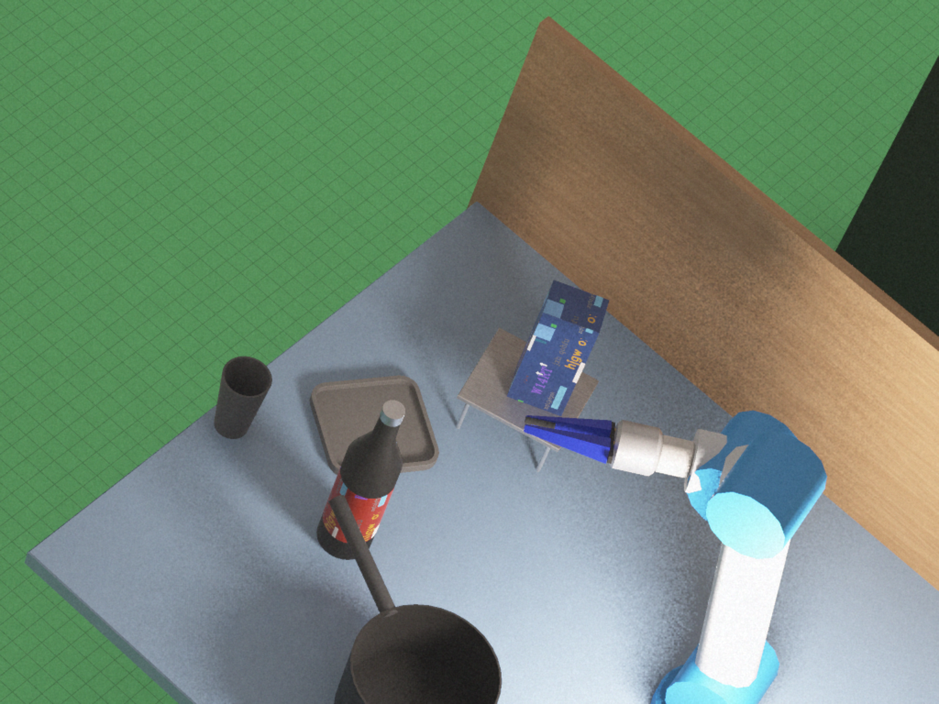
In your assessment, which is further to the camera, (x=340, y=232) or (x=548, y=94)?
(x=340, y=232)

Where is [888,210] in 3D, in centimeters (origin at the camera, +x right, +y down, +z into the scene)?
(70.4, -23.8, 629.6)

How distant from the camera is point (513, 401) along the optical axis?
512.6 centimetres

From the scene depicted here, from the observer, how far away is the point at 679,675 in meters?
4.88

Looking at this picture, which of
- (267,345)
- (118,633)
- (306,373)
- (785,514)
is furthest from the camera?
(267,345)

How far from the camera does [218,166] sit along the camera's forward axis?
6.35 m

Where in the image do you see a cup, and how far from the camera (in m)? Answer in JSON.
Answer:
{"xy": [240, 395], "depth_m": 4.981}

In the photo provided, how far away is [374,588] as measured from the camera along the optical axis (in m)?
4.85

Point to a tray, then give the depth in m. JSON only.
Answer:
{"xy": [360, 412], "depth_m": 5.152}

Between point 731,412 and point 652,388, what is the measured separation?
11.7cm

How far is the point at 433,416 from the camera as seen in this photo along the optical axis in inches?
203.98

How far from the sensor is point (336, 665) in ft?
16.10

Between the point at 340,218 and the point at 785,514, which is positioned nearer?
the point at 785,514

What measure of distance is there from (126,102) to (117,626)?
1.72 m

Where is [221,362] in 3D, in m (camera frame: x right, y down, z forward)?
(-0.405, 0.017, 6.110)

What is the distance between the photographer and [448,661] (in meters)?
4.93

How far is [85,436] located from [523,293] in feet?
3.10

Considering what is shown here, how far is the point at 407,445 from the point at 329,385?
13.7 centimetres

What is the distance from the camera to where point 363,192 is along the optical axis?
639.3 cm
